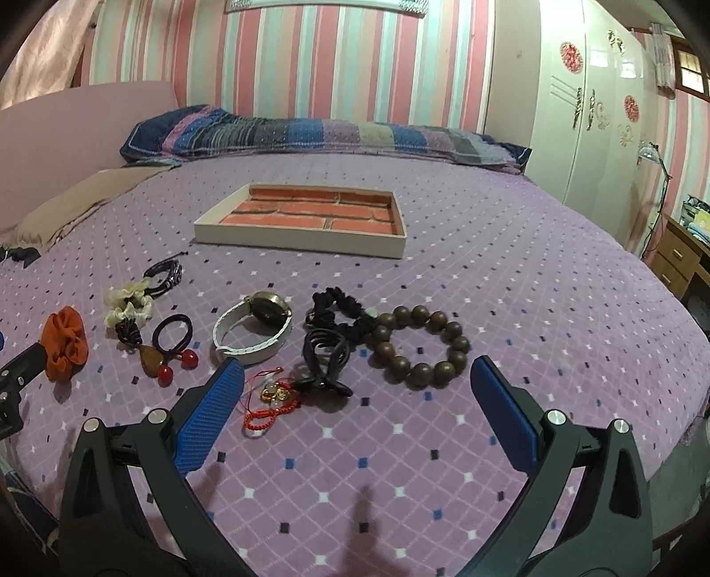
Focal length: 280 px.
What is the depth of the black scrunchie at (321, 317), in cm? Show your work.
Real size: about 6.4 cm
Opposite edges: (314, 301), (374, 328)
Size in the image = sqrt((374 - 314)^2 + (328 - 301)^2) = 66 px
Distance from the camera = focal length * real size / size in the image = 280 * 6.4 / 66 = 27.2 cm
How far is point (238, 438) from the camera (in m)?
0.169
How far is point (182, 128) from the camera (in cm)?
108.9
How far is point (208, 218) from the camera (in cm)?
42.0
